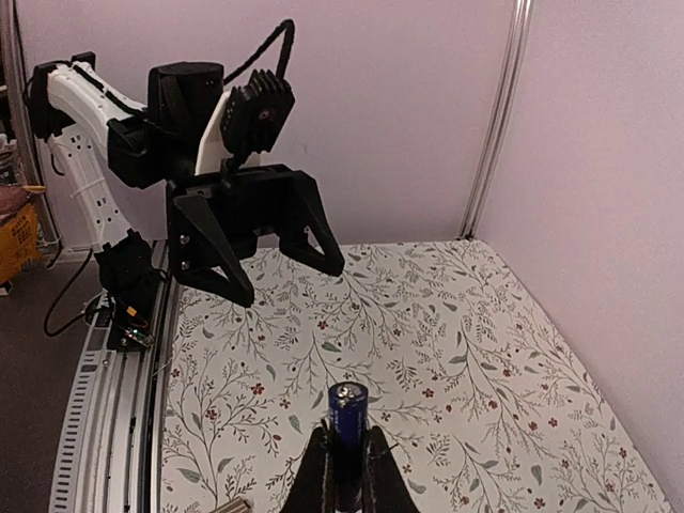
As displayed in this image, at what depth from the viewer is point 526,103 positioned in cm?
68.3

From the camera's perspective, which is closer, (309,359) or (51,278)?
(309,359)

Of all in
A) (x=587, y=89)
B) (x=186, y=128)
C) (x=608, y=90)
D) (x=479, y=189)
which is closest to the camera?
(x=186, y=128)

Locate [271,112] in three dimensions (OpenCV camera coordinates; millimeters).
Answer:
(-44, -87, 211)

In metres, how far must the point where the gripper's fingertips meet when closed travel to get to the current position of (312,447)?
0.017

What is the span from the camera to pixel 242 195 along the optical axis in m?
0.244

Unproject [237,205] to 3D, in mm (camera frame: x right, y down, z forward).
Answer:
(-74, -34, 247)

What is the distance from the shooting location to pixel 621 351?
0.486 meters

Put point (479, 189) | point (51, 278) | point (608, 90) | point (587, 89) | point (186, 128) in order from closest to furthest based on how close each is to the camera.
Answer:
point (186, 128) < point (608, 90) < point (587, 89) < point (51, 278) < point (479, 189)

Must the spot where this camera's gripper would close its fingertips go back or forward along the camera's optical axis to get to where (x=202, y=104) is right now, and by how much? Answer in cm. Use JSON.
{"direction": "forward", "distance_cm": 16.6}

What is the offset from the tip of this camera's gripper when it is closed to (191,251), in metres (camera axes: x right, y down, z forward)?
(-0.102, -0.054, 0.135)

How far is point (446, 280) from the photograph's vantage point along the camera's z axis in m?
0.736

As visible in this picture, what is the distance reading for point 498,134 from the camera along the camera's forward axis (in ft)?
2.542

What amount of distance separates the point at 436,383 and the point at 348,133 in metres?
0.507

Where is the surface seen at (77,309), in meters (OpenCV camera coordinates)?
(-0.495, 0.103, 0.549)

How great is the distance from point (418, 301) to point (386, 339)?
4.76 inches

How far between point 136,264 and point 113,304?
0.406 ft

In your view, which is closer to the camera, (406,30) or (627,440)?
(627,440)

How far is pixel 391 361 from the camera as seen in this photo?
55.3cm

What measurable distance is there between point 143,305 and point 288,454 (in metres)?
0.344

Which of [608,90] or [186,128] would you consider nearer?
[186,128]

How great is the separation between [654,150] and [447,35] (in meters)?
0.456

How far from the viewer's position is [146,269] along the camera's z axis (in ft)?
1.702

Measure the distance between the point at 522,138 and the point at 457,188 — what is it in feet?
0.692

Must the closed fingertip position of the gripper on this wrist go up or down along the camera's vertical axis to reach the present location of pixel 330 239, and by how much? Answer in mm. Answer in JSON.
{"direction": "up", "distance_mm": 62}

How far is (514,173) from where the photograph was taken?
75.3 cm

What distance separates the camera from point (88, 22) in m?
0.450
